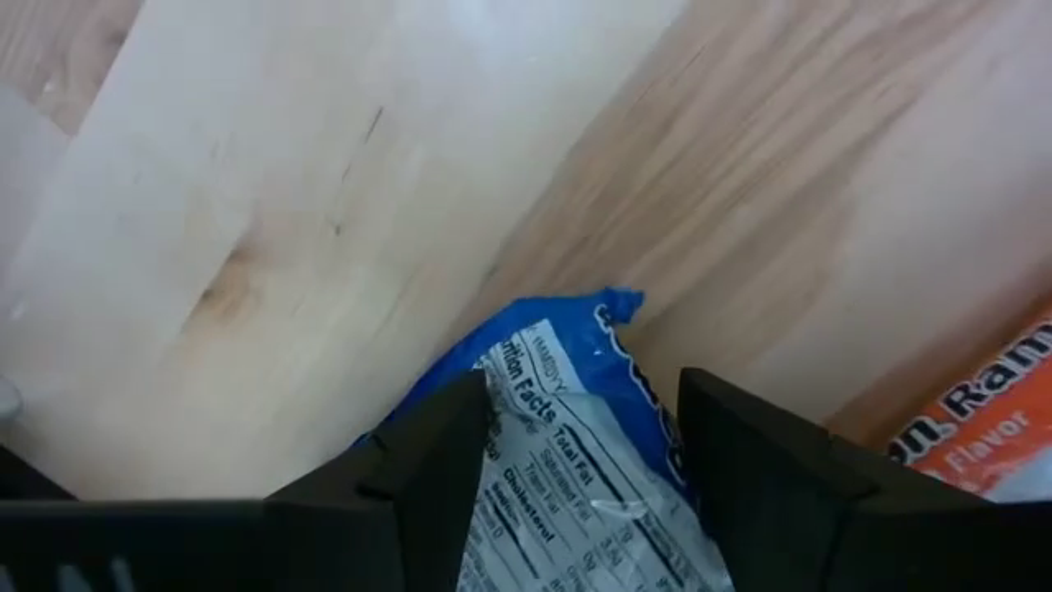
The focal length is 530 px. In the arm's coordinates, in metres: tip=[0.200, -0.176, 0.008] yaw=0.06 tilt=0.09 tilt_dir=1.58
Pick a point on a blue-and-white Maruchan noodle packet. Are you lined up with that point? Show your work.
Blue-and-white Maruchan noodle packet: pixel (567, 430)
Where the gripper would land: (580, 393)
Error right in the image ≈ -0.004 m
Error up in the image ≈ 0.000 m
Image right, in the arm's axes = (cos(yaw), sin(yaw)) = (cos(0.06), sin(0.06)) = (0.998, 0.060)
Image up, in the arm's axes = (-sin(yaw), cos(yaw)) = (-0.060, 0.998)
Move = error right × image right + error up × image up = -0.004 × (0.998, 0.060) + 0.000 × (-0.060, 0.998) = (-0.004, 0.000) m
New position = tip + move = (0.200, -0.176) + (-0.004, 0.000) = (0.196, -0.176) m
Distance to move = √((-0.004)² + 0.000²) = 0.004 m
Lined up (within 0.02 m)? 0.004 < 0.02, so yes
